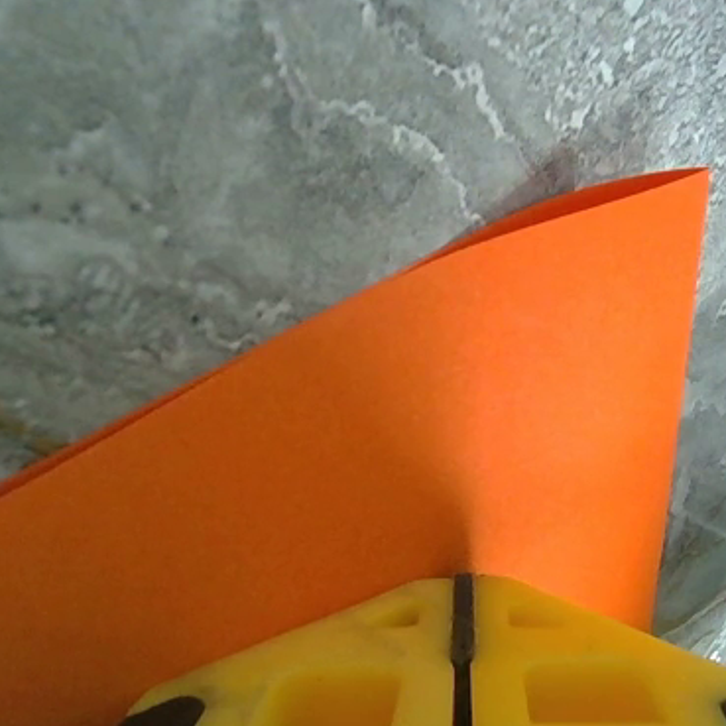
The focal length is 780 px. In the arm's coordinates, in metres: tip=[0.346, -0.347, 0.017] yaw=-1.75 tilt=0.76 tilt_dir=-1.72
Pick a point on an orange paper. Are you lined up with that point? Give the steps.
Orange paper: at (469, 418)
Going straight down, the gripper lands at: (448, 610)
Gap right in the picture: about 0.001 m
Gap up in the picture: about 0.028 m
Picture right, in the arm's axes = (cos(yaw), sin(yaw)) = (cos(-1.75), sin(-1.75)) = (-0.178, -0.984)
Picture up, in the arm's axes = (-sin(yaw), cos(yaw)) = (0.984, -0.178)
Move = gap right * picture right + gap up * picture up = 0.001 * (-0.178, -0.984) + 0.028 * (0.984, -0.178) = (0.027, -0.006) m
New position = tip + move = (0.346, -0.347) + (0.027, -0.006) = (0.373, -0.353) m
Length of the move = sqrt(0.027^2 + (-0.006)^2) = 0.028 m
Lined up (within 0.02 m)? 0.028 >= 0.02, so no
